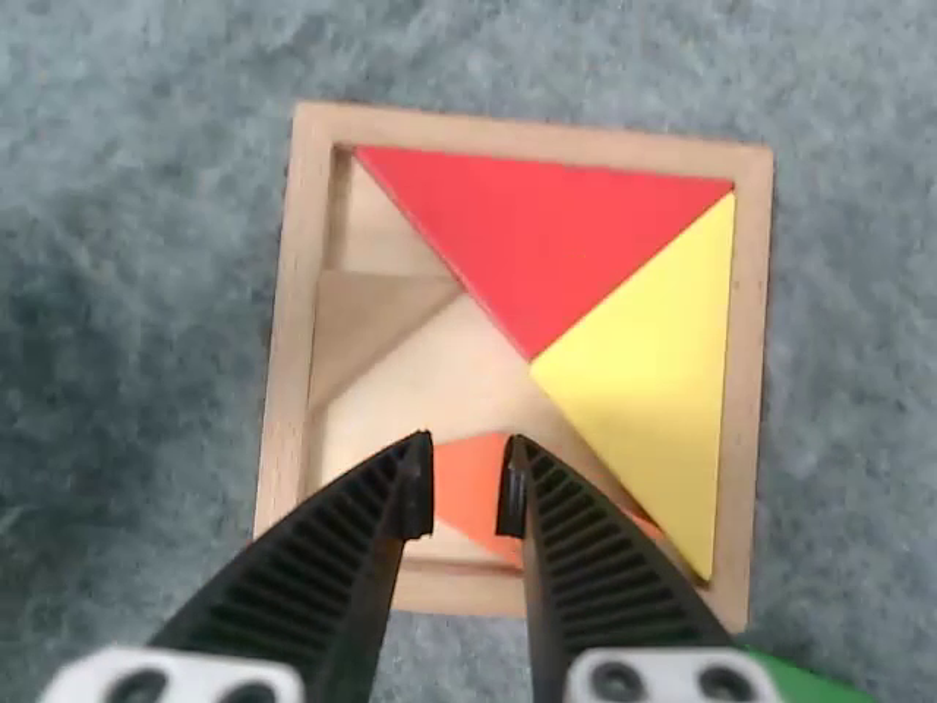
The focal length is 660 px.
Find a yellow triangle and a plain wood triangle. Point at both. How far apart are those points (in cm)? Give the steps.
Yellow triangle: at (636, 372), depth ≈ 16.3 cm
Plain wood triangle: at (366, 311), depth ≈ 16.7 cm
Difference across the image ≈ 6.8 cm
Depth difference = 16.7 - 16.3 = 0.4 cm
Straight-line distance = √(difference across the image² + depth difference²) = √(6.8² + 0.4²) = 6.8 cm
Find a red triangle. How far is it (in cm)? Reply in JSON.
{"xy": [542, 237], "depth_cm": 16.6}
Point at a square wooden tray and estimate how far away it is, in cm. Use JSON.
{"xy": [330, 413], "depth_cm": 16.5}
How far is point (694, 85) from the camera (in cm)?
17.5
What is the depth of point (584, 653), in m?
0.08
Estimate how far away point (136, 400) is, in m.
0.17
